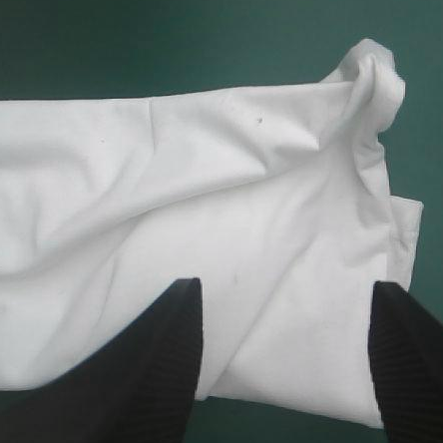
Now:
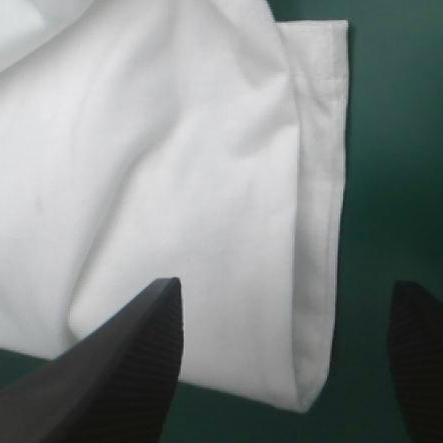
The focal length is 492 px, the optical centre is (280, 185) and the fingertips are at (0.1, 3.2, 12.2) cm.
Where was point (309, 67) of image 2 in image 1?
[403, 223]
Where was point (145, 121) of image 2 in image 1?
[304, 237]
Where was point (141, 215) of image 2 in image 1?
[292, 295]
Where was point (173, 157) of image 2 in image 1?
[310, 261]
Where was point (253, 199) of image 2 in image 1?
[359, 294]
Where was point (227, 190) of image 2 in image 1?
[343, 286]
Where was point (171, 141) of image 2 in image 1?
[309, 252]
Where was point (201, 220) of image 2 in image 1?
[325, 303]
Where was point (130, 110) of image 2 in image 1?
[300, 230]
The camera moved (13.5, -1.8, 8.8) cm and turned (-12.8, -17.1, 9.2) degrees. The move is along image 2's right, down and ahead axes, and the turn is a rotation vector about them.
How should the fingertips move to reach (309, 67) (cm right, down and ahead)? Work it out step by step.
In image 1: (403, 223)
Lens distortion: small
Corrected for the turn = (403, 223) rotated by (12.8, 17.1, -9.2) degrees = (576, 73)
Shift in x = 576 − 309 = 267 px
Pixels from centre = 576 − 280 = 296 px
Depth = (focal length × move right − pixels from centre × move ahead) ÷ shift = (492 × 13.5 − 296 × 8.8) ÷ 267 = (6642 − 2604.8) ÷ 267 = 4037.2 ÷ 267 = 15.1 cm
Right of the camera = (x − centre x) × depth ÷ focal length = (309 − 280) × 15.1 ÷ 492 = 0.9 cm
Down from the camera = (y − centre y) × depth ÷ focal length = (67 − 185) × 15.1 ÷ 492 = -3.6 cm
Offset = (right, down, depth) − fingertips = (0.9, -3.6, 15.1) − (0.1, 3.2, 12.2) = (0.8, -6.8, 2.9) cm
Between the fingers? no
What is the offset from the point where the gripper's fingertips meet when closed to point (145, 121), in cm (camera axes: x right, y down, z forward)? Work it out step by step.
In image 1: (304, 237)
Lens distortion: small
Corrected for the turn = (304, 237) rotated by (12.8, 17.1, -9.2) degrees = (458, 109)
Shift in x = 458 − 145 = 313 px
Pixels from centre = 458 − 280 = 178 px
Depth = (focal length × move right − pixels from centre × move ahead) ÷ shift = (492 × 13.5 − 178 × 8.8) ÷ 313 = (6642 − 1566.4) ÷ 313 = 5075.6 ÷ 313 = 16.2 cm
Right of the camera = (x − centre x) × depth ÷ focal length = (145 − 280) × 16.2 ÷ 492 = -4.4 cm
Down from the camera = (y − centre y) × depth ÷ focal length = (121 − 185) × 16.2 ÷ 492 = -2.1 cm
Offset = (right, down, depth) − fingertips = (-4.4, -2.1, 16.2) − (0.1, 3.2, 12.2) = (-4.5, -5.3, 4.0) cm
Between the fingers? no
